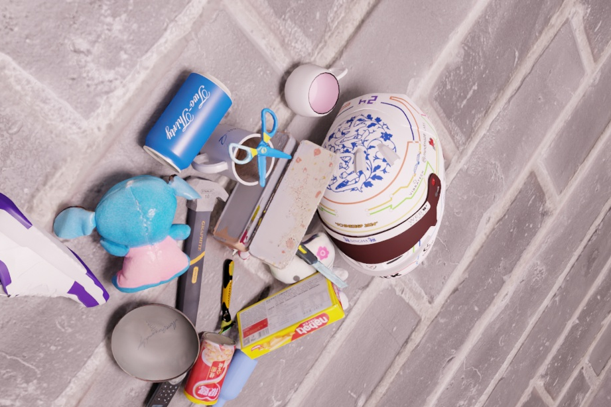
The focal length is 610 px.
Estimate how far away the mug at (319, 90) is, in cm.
106.5
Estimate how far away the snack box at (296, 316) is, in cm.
112.6
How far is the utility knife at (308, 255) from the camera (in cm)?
109.8
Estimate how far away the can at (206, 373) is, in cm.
113.4
